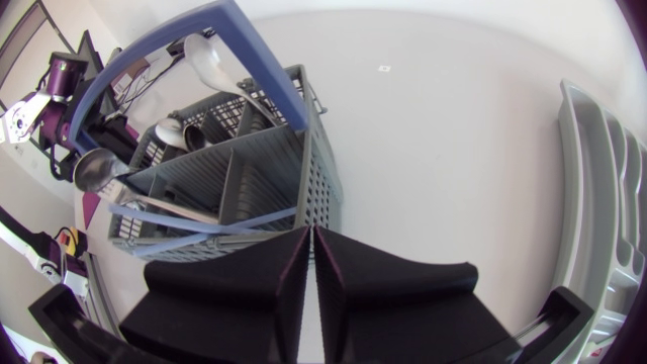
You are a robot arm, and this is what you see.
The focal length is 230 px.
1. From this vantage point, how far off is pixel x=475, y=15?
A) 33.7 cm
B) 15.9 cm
A
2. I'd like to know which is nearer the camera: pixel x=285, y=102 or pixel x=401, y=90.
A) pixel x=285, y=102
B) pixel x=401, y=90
A
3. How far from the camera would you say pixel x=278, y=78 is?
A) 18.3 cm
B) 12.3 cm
B
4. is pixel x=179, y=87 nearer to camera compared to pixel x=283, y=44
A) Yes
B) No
B
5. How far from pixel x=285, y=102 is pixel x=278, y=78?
1.6 cm
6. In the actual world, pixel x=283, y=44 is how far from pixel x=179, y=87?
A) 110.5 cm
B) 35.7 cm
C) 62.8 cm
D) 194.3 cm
B
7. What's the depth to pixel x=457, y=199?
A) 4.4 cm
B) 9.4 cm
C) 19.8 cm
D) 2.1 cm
C
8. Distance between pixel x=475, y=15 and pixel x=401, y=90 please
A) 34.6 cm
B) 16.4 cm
A
